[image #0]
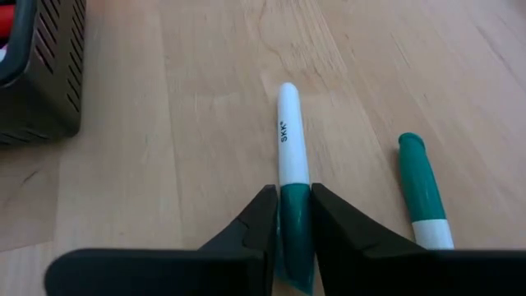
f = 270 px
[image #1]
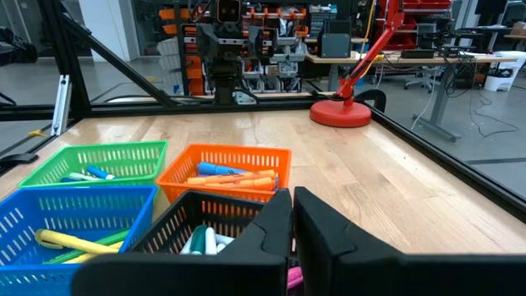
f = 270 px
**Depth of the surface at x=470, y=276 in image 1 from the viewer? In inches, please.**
~1.3 inches

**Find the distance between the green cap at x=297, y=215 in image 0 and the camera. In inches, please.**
~3.8 inches

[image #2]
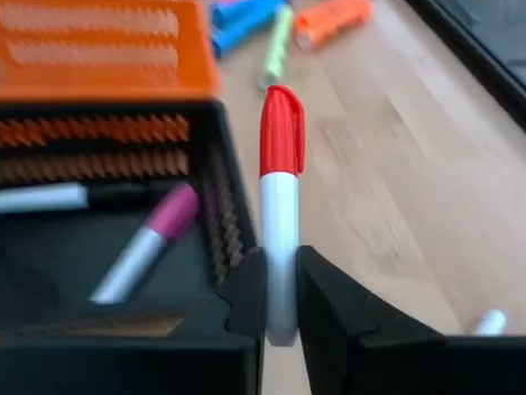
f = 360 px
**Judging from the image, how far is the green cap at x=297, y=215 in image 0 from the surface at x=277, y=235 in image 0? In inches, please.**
~0.4 inches

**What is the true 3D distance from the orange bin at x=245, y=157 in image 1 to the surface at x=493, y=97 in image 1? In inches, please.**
~173.5 inches

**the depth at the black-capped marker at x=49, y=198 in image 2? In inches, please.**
~7.4 inches

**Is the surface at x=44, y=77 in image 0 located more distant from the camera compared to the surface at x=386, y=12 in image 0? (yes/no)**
no

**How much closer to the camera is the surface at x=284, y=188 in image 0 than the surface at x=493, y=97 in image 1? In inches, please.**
135.8 inches

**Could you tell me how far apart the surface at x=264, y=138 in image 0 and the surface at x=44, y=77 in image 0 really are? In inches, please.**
~3.2 inches

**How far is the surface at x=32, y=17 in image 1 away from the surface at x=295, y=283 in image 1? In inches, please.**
~237.5 inches

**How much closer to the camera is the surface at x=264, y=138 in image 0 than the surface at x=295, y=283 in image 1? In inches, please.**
5.0 inches

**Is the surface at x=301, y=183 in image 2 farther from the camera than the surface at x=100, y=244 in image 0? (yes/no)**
yes

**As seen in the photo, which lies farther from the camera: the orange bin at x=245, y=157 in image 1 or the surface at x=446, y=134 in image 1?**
the surface at x=446, y=134 in image 1

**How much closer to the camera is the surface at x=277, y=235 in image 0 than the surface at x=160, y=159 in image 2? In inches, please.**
4.5 inches

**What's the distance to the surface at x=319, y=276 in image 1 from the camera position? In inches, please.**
~2.8 inches

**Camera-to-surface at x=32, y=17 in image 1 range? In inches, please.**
~174.1 inches

